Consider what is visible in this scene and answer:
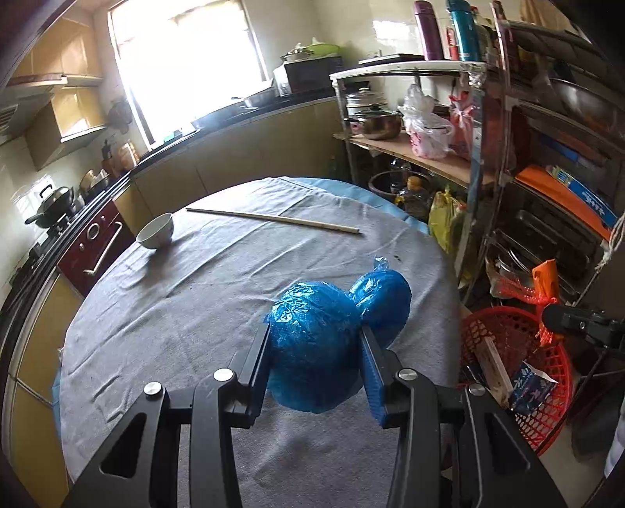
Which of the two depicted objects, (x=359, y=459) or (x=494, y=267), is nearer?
(x=359, y=459)

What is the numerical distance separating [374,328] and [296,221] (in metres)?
0.357

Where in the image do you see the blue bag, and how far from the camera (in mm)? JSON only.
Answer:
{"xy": [332, 344], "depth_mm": 105}

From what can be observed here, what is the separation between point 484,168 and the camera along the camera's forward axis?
1.370ft

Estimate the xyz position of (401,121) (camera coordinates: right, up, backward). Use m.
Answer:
(0.361, 0.591, -0.787)

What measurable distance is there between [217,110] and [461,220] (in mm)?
1504

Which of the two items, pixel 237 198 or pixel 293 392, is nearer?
pixel 293 392

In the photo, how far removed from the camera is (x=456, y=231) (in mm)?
646

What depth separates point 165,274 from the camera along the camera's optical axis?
436mm

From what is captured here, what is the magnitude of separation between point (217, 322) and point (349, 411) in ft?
0.705

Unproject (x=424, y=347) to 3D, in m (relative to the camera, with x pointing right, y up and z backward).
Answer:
(0.118, -0.083, -0.223)

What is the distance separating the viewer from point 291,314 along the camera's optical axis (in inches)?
4.52

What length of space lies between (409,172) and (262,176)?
3.116 ft

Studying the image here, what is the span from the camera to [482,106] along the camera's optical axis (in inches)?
12.29

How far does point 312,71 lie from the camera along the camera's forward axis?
1265 millimetres

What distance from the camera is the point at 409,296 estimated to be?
0.135 metres

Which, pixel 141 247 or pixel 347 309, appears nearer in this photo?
pixel 347 309

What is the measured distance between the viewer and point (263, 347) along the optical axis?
99 mm
